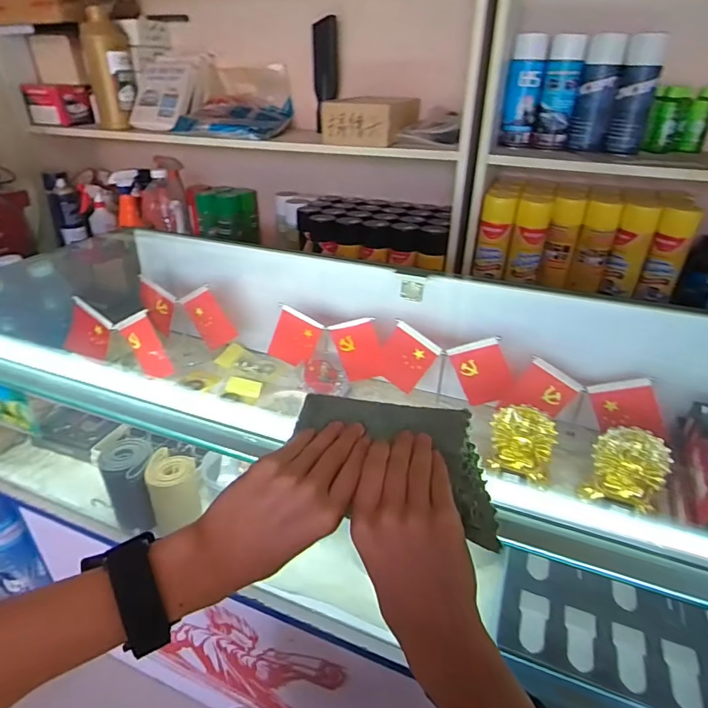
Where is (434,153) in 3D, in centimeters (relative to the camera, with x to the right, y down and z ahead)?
(17.6, -44.0, 106.2)

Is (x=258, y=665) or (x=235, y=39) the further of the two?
(x=235, y=39)

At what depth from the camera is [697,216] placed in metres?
0.939

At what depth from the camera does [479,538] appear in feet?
1.123

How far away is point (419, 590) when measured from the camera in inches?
11.97

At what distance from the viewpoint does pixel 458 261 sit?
1098 mm

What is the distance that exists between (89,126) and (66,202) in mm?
224

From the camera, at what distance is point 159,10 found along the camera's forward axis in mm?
1318

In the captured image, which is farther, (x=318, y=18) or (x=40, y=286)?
(x=318, y=18)

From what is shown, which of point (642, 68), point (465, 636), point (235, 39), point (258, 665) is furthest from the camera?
point (235, 39)

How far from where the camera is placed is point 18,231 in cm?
126.5

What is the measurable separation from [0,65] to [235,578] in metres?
1.604

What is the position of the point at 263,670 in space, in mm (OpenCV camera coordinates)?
(-152, 531, 812)

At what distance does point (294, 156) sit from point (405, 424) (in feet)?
3.965

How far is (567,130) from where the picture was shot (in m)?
1.030

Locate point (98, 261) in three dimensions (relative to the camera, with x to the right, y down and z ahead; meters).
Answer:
(-0.857, -0.311, 1.624)

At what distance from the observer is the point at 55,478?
691 mm

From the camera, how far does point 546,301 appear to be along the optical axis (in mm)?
1152

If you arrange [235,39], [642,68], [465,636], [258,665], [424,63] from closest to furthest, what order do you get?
[465,636] → [258,665] → [642,68] → [424,63] → [235,39]

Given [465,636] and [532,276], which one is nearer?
[465,636]

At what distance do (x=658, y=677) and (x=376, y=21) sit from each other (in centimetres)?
129.2

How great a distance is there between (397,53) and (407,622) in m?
1.234

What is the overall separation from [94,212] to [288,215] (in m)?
0.596
